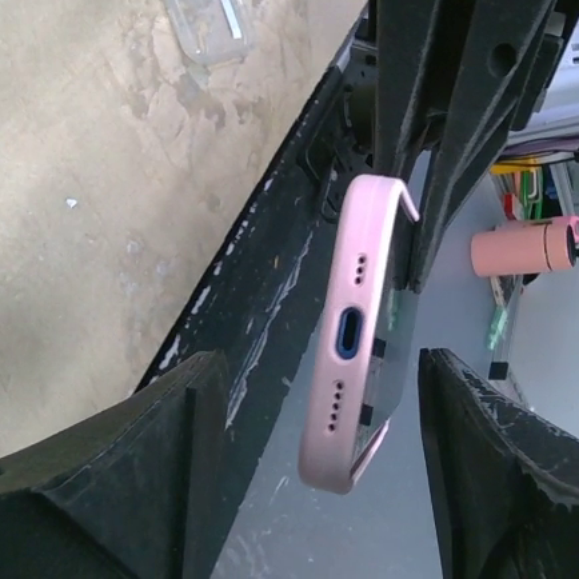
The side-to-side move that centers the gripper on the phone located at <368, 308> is 1 cm right.
